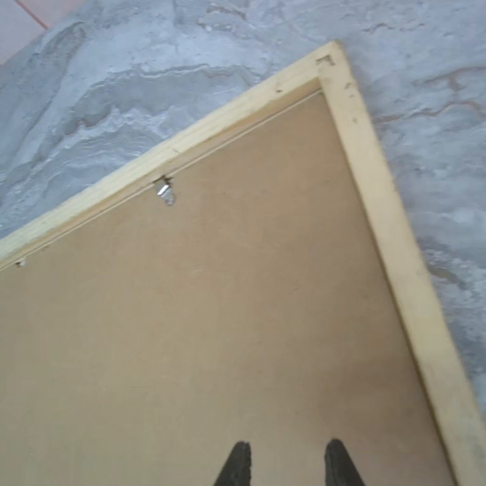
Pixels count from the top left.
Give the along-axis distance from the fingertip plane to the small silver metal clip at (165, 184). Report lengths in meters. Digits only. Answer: 0.13
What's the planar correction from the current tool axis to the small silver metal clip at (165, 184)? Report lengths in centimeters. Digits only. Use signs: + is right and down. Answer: -7, -5
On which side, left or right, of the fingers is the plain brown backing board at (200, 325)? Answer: left
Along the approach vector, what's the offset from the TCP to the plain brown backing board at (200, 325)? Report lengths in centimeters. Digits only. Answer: 8
